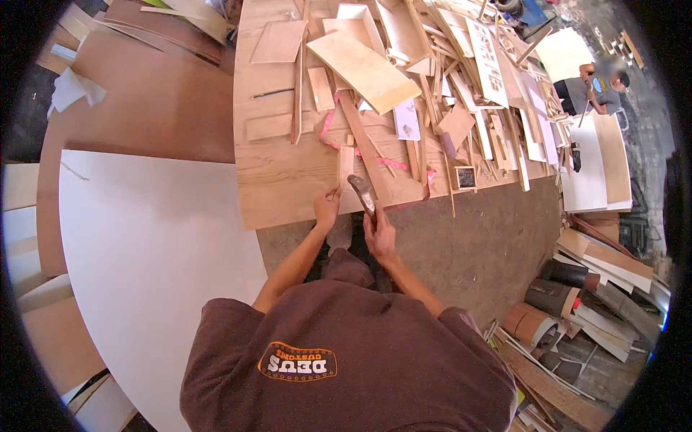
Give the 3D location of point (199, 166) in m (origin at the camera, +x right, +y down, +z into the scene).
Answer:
(-0.794, -0.228, 1.016)

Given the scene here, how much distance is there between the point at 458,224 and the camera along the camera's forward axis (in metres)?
1.66

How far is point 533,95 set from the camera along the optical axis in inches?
28.84

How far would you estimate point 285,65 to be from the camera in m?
0.67

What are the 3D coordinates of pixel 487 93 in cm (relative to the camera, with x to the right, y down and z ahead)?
(57.1, -45.7, 65.4)

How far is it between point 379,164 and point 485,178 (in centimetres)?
51.1

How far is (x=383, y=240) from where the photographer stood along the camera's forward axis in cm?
54.3

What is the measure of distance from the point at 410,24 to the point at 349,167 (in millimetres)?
713

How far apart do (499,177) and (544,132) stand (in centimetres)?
40.3

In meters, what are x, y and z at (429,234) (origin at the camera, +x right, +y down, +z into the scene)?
(0.680, 0.207, 1.649)

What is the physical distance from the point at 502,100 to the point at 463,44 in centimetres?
30.4

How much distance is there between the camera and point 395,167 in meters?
0.76

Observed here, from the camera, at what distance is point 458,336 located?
0.955ft

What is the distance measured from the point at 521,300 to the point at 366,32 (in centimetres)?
271.1

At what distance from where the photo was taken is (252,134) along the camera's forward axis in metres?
0.66

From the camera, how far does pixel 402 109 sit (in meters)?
0.74

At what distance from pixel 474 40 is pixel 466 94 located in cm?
30.3

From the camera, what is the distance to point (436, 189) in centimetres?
78.8
